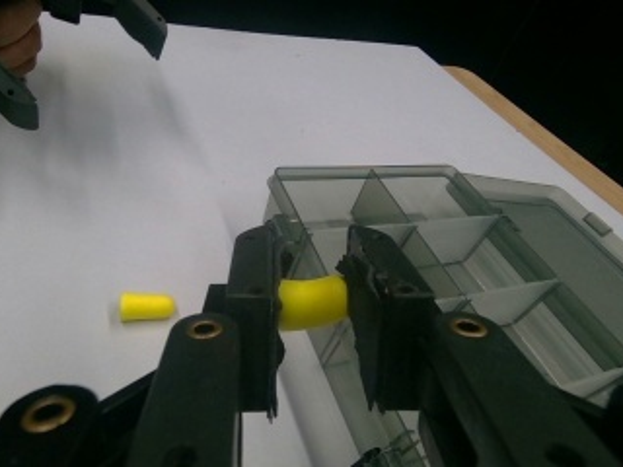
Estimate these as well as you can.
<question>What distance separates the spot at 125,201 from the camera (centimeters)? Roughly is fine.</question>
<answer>24</answer>
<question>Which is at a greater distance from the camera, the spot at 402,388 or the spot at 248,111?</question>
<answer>spot at 248,111</answer>
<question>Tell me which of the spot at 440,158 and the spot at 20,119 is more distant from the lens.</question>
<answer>spot at 440,158</answer>
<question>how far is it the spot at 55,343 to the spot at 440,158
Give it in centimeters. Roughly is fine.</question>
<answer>33</answer>
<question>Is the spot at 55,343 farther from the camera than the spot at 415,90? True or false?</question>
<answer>False</answer>
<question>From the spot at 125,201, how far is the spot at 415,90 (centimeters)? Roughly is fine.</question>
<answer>35</answer>
